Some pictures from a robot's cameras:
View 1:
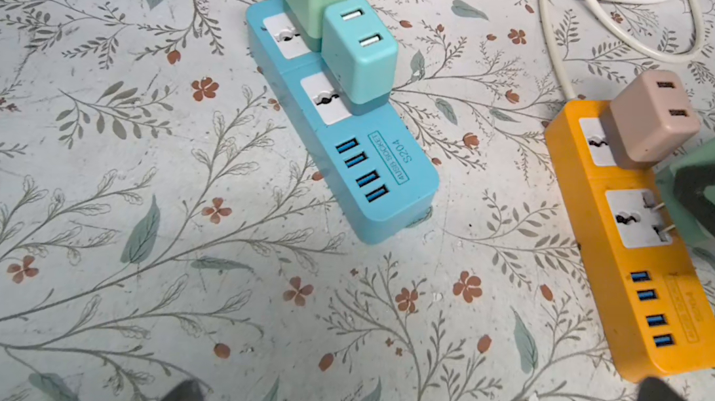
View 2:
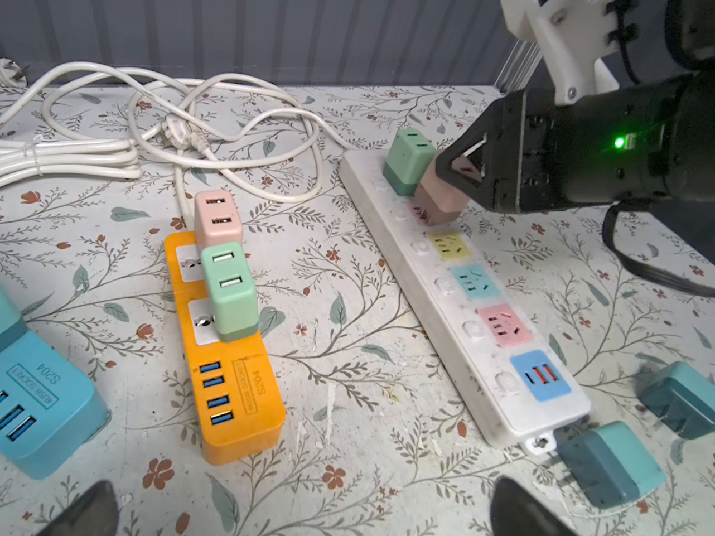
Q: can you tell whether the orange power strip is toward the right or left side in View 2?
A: left
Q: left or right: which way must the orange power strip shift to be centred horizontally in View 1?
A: left
